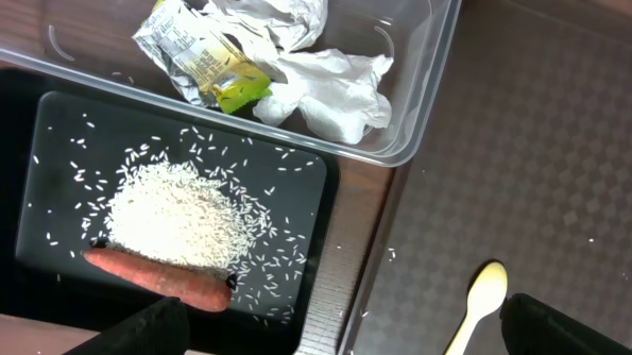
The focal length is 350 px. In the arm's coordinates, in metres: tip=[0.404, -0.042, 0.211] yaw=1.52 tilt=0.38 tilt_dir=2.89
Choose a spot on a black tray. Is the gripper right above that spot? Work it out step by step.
Black tray: pixel (83, 299)
Going straight down, the gripper lands at: (321, 209)
Offset right in the image ~ -0.213 m
Offset up in the image ~ -0.081 m
Image right, in the arm's axes = (cos(yaw), sin(yaw)) = (cos(1.52), sin(1.52)) = (0.051, 0.999)
Image up, in the arm's axes = (-sin(yaw), cos(yaw)) = (-0.999, 0.051)
Move = offset right * image right + offset up * image up = -0.213 * (0.051, 0.999) + (-0.081) * (-0.999, 0.051) = (0.070, -0.217) m
New position = tip + move = (0.404, -0.042) + (0.070, -0.217) = (0.474, -0.259) m
Distance to move = sqrt(0.070**2 + (-0.217)**2) = 0.228 m
Lined up (within 0.02 m)? 0.228 >= 0.02, so no
